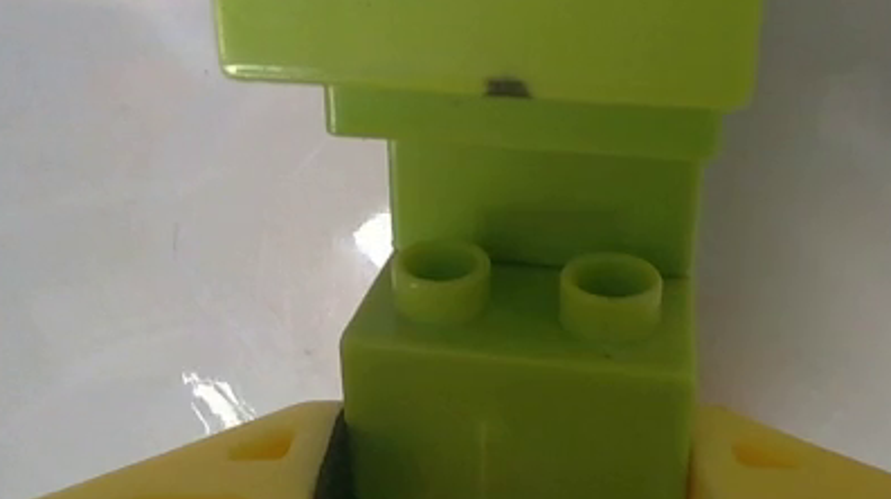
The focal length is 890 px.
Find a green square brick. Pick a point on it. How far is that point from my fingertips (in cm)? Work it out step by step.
Where the fingertips would meet: pixel (514, 448), depth ≈ 9.4 cm
Green square brick: pixel (493, 419), depth ≈ 7.7 cm
Ahead = object depth - fingertip depth = 7.7 - 9.4 = -1.7 cm
Right of the fingertips ≈ -0.2 cm
Down from the fingertips ≈ -0.9 cm
Total distance = sqrt(ahead^2 + right^2 + down^2) = sqrt((-1.7)^2 + (-0.2)^2 + (-0.9)^2) = 1.9 cm
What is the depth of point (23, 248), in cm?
21.2
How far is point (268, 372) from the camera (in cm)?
18.3
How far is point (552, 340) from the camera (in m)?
0.078
